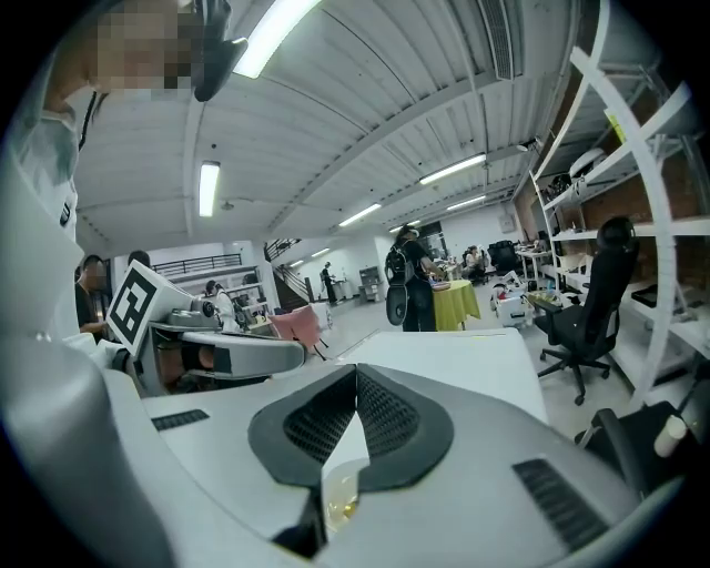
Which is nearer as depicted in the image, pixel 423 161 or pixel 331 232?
pixel 423 161

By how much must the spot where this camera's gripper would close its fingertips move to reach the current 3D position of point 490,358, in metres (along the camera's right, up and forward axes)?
(0.390, -0.163, 0.275)

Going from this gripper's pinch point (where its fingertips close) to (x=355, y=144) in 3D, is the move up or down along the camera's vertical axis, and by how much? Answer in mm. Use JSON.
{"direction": "up", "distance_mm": 2008}

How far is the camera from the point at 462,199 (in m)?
4.223

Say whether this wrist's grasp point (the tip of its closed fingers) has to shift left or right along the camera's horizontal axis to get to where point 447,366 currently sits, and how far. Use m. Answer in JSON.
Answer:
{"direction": "right", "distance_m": 0.274}

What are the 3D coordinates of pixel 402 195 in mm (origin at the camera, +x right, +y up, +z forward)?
(1106, 2149, 3760)

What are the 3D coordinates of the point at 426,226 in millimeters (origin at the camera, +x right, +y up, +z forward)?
(2093, 1707, 4695)

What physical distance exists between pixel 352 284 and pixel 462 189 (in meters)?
4.321

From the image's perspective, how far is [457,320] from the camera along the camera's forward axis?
1703 millimetres

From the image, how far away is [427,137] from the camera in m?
1.974

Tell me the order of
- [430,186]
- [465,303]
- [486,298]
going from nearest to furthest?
[465,303]
[486,298]
[430,186]

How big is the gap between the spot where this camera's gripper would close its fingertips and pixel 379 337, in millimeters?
727

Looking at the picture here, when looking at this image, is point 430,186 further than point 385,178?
Yes

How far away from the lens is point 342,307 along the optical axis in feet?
15.882

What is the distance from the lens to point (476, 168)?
2919mm

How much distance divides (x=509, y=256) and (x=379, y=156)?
3808mm

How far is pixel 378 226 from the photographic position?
4.713 meters

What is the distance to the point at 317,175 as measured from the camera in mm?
2554

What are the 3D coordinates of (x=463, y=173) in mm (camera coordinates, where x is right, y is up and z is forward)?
(2513, 2605, 3162)

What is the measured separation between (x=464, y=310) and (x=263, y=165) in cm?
321.4

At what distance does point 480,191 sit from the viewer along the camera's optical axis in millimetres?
3899

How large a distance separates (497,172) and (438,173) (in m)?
2.452

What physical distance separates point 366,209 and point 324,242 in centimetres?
168.9

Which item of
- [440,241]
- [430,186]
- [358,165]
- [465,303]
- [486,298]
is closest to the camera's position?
[465,303]

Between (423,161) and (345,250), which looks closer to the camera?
(423,161)

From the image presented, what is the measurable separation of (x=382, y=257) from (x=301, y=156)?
322.4cm

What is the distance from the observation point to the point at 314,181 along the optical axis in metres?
2.635
